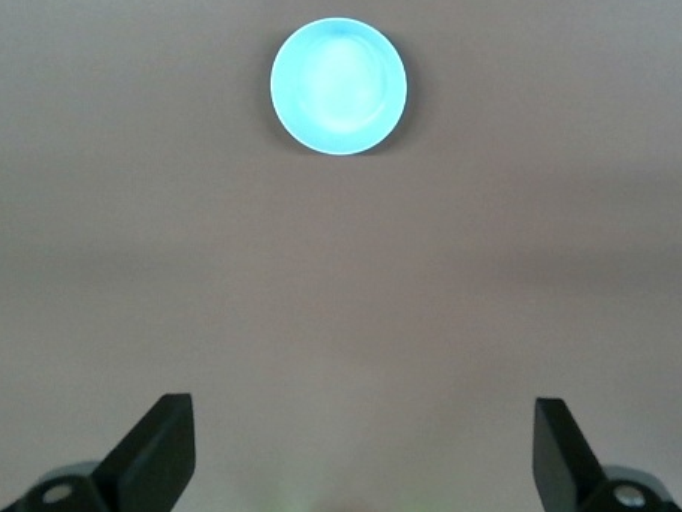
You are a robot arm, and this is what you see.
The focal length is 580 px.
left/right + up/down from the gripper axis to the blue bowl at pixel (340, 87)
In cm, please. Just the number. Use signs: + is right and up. [-5.0, 12.1]
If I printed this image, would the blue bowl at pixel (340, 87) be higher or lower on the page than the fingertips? higher
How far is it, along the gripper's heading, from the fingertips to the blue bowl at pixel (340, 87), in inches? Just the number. 16.0
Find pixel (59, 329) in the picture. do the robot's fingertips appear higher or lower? lower
